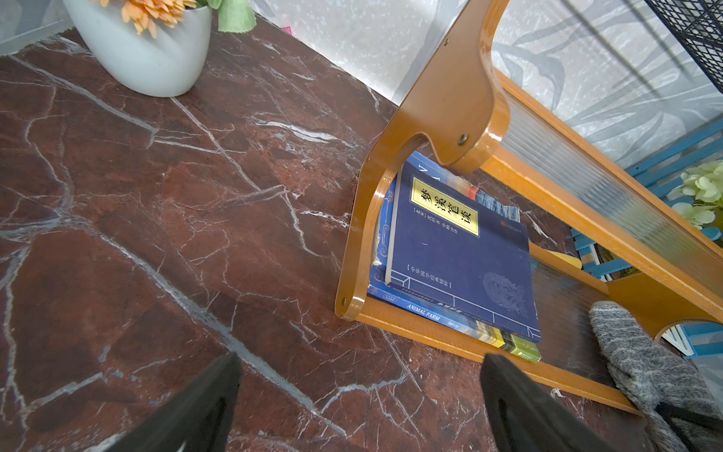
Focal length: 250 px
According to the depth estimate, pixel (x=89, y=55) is 22.4 cm from the camera.
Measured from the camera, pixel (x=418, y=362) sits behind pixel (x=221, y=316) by 5.4 cm.
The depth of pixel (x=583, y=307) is 41.8 cm.
